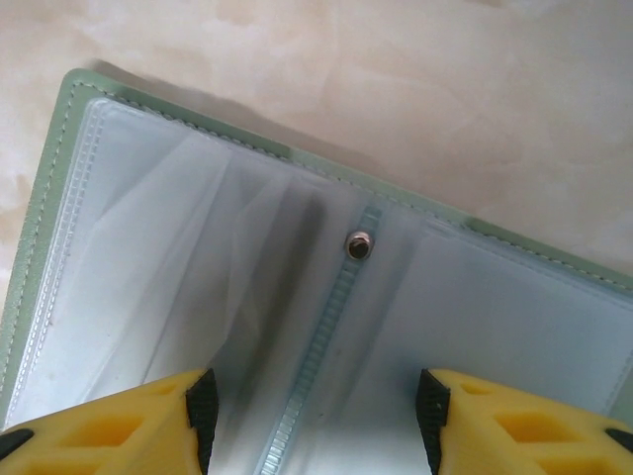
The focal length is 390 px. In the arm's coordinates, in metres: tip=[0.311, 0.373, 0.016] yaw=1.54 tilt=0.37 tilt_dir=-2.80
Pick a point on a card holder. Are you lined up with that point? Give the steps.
Card holder: pixel (199, 254)
Spot straight below the gripper: (322, 377)
Offset right in the picture ~ -0.032 m
Offset up in the picture ~ 0.031 m
Picture right, in the arm's axes = (cos(yaw), sin(yaw)) = (cos(1.54), sin(1.54)) = (0.031, 1.000)
Picture up, in the arm's axes = (-sin(yaw), cos(yaw)) = (-1.000, 0.031)
Move = offset right * picture right + offset up * picture up = -0.032 * (0.031, 1.000) + 0.031 * (-1.000, 0.031) = (-0.032, -0.031) m
Goal = tip + move = (0.311, 0.373) + (-0.032, -0.031) = (0.279, 0.342) m
Distance to move = sqrt((-0.032)**2 + (-0.031)**2) = 0.045 m
Lined up (within 0.02 m)? 0.045 >= 0.02, so no
